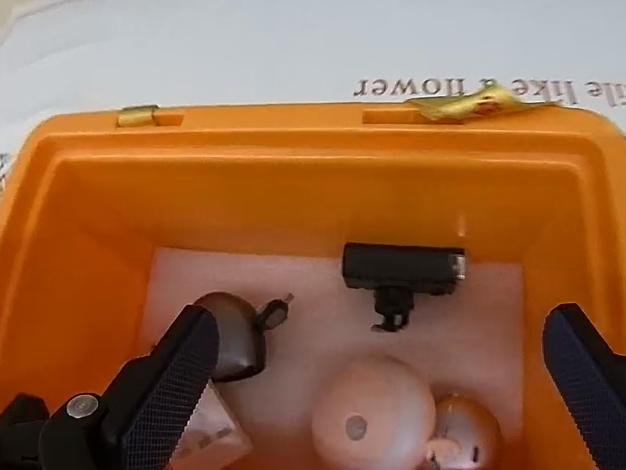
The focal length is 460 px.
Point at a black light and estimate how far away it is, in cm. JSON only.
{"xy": [402, 269], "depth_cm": 25.5}
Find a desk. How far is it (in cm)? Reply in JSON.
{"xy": [298, 28], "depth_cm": 42.3}
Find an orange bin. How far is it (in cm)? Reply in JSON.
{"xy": [298, 185], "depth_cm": 21.0}
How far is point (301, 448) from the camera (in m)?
0.24
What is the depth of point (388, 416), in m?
0.20
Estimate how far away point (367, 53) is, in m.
0.40
